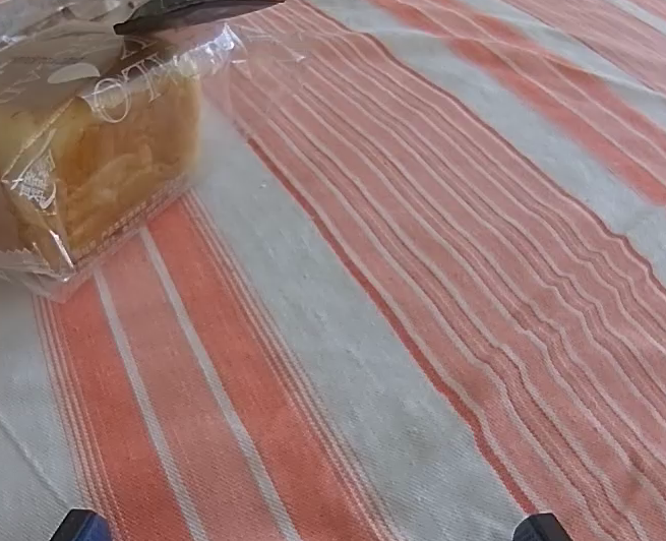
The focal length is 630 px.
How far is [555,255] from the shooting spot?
0.582 feet

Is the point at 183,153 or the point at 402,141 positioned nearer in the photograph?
the point at 183,153

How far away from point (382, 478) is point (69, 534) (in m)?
0.065

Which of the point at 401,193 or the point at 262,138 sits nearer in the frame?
the point at 401,193

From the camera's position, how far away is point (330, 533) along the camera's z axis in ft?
0.386

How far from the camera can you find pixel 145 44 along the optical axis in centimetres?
16.9

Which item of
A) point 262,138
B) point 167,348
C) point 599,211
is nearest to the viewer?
point 167,348

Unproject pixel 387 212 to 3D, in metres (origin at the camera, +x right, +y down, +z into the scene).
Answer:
(0.017, -0.018, 0.189)

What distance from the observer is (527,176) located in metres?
0.206

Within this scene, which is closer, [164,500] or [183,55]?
[164,500]

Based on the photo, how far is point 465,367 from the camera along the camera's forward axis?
0.148 metres

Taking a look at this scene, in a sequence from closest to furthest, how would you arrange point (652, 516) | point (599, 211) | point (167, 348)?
1. point (652, 516)
2. point (167, 348)
3. point (599, 211)

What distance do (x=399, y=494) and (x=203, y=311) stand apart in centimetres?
6.9

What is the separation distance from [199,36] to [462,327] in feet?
0.372

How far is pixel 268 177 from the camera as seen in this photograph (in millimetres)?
200

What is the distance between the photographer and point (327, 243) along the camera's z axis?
178 millimetres

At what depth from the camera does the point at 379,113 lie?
231 millimetres

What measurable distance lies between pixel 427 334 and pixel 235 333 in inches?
1.88

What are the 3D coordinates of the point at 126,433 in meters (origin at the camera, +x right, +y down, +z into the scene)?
(-0.047, 0.036, 0.133)

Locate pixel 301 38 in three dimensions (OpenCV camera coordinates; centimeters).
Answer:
(-1.4, -10.9, 28.0)

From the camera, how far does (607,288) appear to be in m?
0.168

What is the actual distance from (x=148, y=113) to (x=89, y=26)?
0.045 m

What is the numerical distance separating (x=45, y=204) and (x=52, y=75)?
0.044 m
